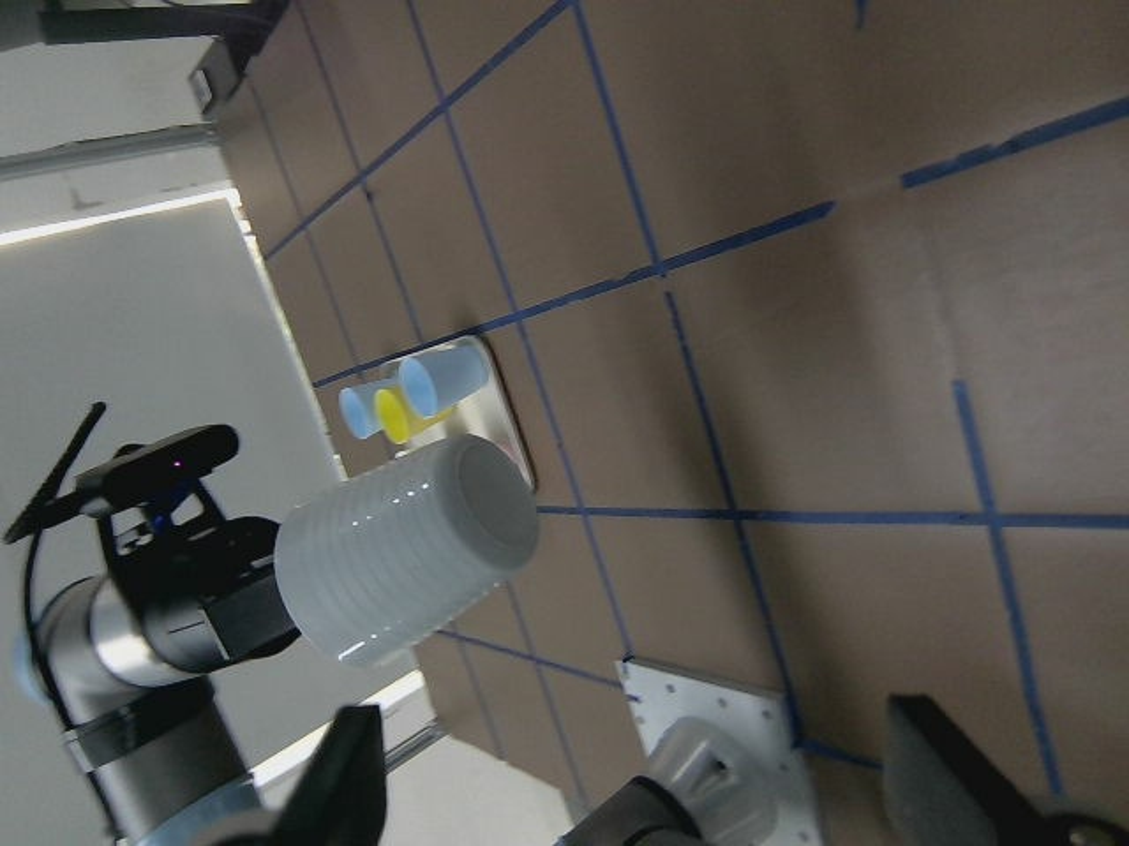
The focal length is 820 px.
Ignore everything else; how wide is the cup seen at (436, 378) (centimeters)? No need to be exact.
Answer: The cup seen at (436, 378): about 6 cm.
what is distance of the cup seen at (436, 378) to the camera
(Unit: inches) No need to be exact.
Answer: I'd say 38 in.
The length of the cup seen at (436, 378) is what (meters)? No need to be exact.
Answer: My estimate is 0.11 m.
